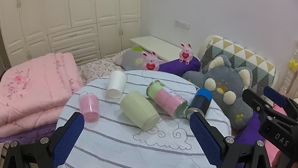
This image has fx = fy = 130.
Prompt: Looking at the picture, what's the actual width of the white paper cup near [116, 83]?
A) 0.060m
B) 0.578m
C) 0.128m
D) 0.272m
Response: A

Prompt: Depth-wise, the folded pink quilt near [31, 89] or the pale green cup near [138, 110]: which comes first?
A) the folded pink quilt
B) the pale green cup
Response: B

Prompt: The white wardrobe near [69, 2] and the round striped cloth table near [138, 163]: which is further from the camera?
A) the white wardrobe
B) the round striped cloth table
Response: A

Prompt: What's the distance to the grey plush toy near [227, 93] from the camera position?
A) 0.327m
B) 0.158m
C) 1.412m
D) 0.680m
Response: D

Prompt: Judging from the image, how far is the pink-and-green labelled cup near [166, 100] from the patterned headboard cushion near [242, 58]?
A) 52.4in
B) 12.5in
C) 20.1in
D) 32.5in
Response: D

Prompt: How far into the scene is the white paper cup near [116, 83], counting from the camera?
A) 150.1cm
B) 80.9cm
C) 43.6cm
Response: C

